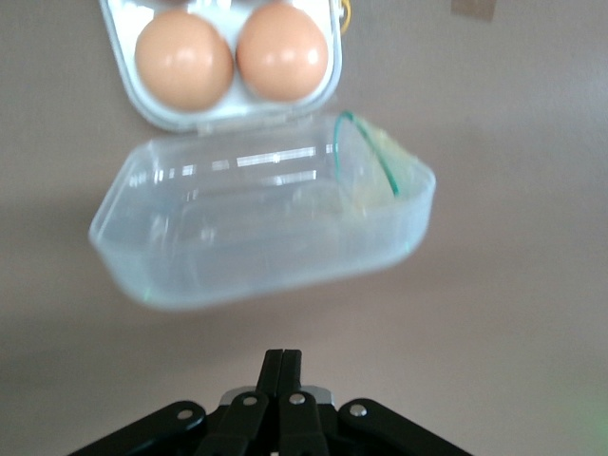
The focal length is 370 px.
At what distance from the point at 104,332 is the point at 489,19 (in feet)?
1.009

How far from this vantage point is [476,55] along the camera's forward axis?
22.9 centimetres

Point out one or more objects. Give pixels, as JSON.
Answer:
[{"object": "lid", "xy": [267, 229]}]

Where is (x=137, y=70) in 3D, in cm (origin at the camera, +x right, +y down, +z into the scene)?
(-7.6, -7.2, 16.3)

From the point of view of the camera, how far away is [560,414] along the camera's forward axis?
358 millimetres

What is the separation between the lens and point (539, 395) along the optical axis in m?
0.343

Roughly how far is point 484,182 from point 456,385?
17.4cm

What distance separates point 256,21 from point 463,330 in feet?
0.864

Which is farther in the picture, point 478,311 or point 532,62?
point 478,311

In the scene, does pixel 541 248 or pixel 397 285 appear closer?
pixel 397 285

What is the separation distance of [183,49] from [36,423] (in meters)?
0.249

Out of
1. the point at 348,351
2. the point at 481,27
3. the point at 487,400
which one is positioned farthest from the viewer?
the point at 487,400

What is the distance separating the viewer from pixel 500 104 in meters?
0.243

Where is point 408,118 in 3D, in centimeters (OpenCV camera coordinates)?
(6.4, -7.2, 23.1)

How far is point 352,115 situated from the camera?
0.219m

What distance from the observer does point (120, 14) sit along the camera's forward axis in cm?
17.7

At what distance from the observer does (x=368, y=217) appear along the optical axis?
0.696 ft

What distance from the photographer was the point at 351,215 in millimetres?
219
